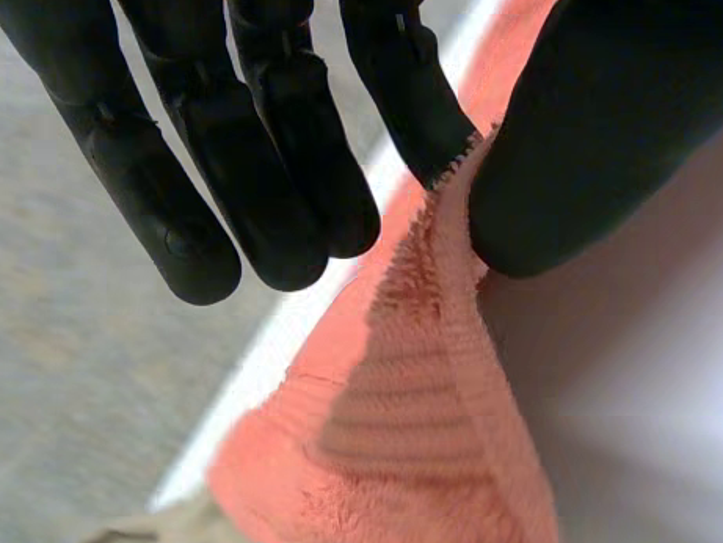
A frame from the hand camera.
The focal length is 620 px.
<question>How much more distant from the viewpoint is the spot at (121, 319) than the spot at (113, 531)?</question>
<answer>16.5 cm, approximately.</answer>
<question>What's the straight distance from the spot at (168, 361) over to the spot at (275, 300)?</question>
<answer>That's roughly 10.8 cm.</answer>
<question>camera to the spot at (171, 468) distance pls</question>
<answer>Somewhere near 53.4 cm.</answer>
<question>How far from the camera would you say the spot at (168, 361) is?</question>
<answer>Looks like 52.9 cm.</answer>
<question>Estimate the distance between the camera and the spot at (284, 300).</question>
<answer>That's 56.0 cm.</answer>
